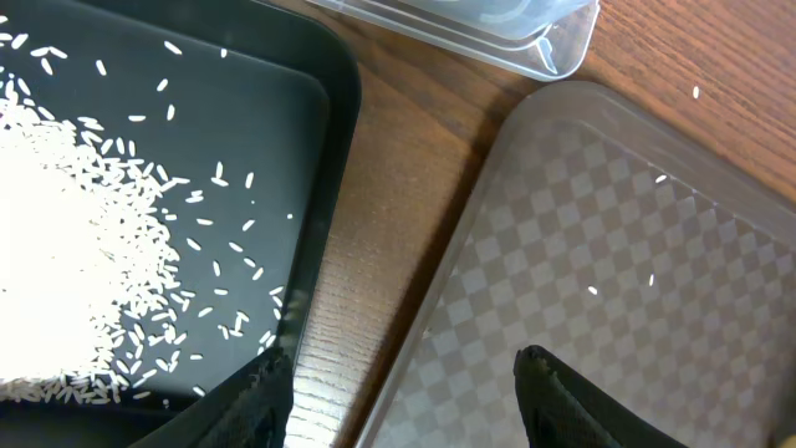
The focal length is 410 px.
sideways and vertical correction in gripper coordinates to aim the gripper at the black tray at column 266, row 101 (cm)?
Move the gripper 5.9 cm left and 4.2 cm up.

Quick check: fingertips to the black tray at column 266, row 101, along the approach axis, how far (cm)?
About 11.4 cm along the axis.

